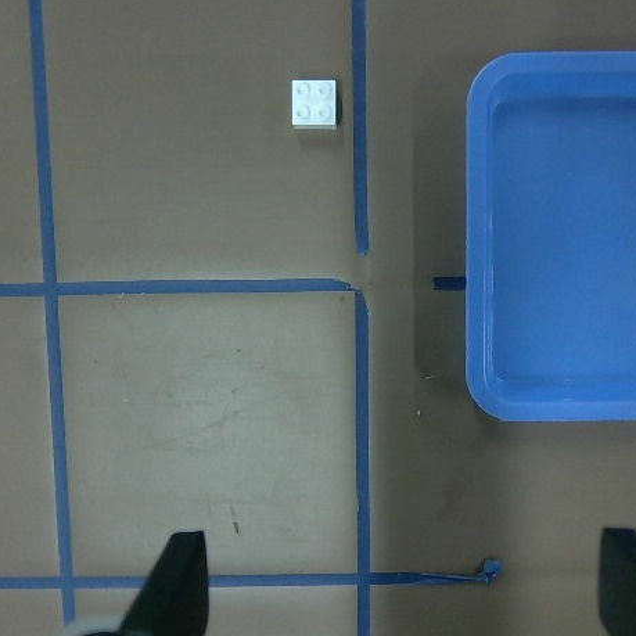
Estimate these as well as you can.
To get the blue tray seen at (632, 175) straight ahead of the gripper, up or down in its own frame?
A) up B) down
A) up
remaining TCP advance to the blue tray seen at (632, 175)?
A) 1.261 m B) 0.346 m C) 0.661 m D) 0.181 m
B) 0.346 m
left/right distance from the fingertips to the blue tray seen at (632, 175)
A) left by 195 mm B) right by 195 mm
B) right by 195 mm
